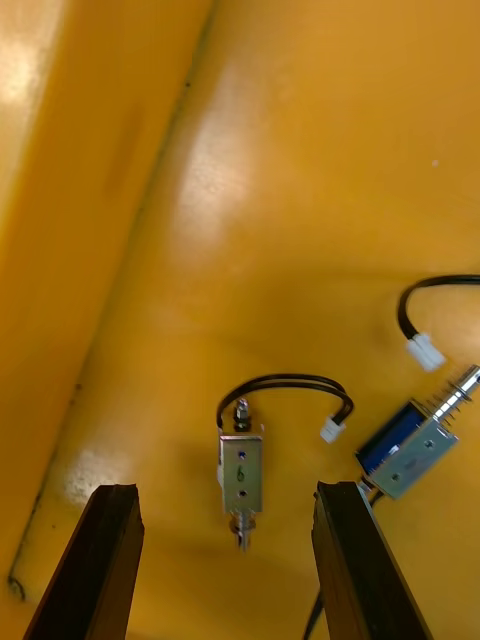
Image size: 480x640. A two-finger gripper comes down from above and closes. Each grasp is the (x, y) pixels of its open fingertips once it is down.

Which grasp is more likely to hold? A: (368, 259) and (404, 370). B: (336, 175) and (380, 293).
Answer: A

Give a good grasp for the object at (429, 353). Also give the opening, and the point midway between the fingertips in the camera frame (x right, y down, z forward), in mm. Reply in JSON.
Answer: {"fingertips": [[370, 264], [434, 339]], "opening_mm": 33, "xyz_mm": [54, -2, 123]}

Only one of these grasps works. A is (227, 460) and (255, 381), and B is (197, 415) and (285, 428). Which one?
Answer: B

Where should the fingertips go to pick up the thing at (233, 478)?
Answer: [[187, 476], [289, 476]]

